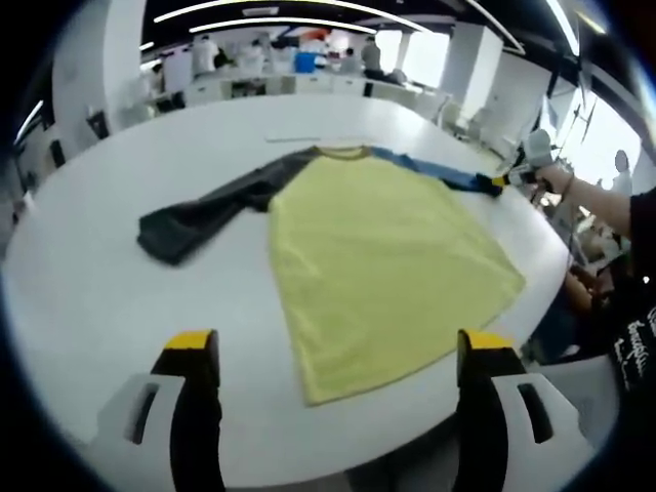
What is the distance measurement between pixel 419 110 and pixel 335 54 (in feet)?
9.671

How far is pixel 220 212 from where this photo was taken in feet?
0.885

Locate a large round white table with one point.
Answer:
(93, 297)

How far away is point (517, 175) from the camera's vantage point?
0.327m

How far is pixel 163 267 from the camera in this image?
20.7 centimetres

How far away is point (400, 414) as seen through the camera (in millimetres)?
144

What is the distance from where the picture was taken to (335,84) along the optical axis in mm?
1884

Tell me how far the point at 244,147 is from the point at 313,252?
33.8cm

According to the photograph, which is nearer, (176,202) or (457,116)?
(176,202)

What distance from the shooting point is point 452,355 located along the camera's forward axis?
0.186 metres

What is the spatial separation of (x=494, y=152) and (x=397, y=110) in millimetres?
4068

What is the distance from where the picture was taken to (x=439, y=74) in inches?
130.64

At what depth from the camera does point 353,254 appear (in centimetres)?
25.9

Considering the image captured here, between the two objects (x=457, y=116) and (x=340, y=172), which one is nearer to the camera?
(x=340, y=172)

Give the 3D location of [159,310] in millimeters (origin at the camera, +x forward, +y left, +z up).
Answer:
(172, 195, -76)

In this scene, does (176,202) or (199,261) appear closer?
(199,261)

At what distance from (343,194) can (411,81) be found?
4287 mm

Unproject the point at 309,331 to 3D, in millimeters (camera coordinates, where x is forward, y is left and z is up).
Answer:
(192, 25, -85)
